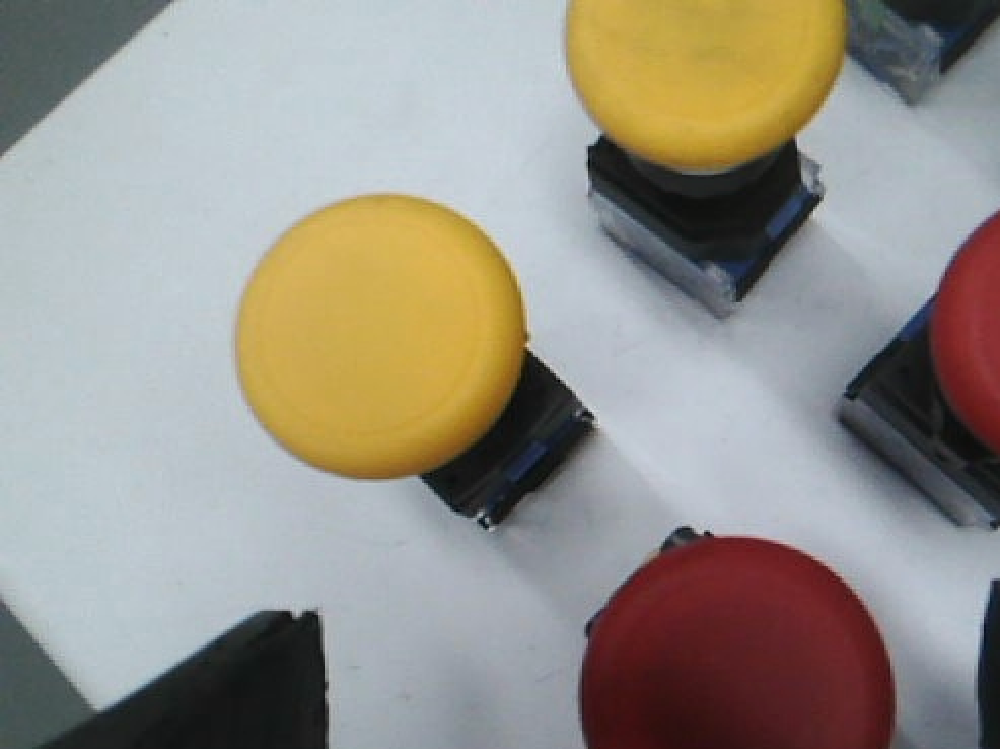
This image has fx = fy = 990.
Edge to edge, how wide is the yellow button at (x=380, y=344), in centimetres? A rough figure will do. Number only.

4

